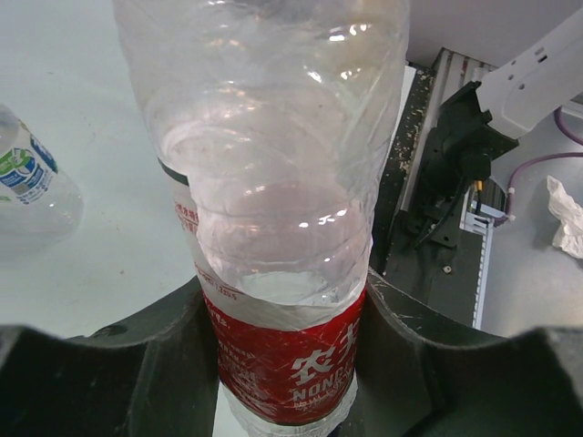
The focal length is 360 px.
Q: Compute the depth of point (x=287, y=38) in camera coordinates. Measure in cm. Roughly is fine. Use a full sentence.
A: From the viewpoint of this photo, point (x=287, y=38) is 7 cm away.
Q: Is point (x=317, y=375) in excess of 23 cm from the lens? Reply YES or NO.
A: NO
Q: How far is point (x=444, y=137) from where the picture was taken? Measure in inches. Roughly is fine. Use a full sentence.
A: Point (x=444, y=137) lies at roughly 16 in from the camera.
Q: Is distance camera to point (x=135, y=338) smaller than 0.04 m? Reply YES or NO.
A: NO
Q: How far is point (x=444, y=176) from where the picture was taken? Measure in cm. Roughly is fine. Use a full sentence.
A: The camera sees point (x=444, y=176) at a depth of 46 cm.
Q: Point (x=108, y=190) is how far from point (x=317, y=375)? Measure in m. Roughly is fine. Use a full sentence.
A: As the crow flies, point (x=317, y=375) to point (x=108, y=190) is 0.44 m.
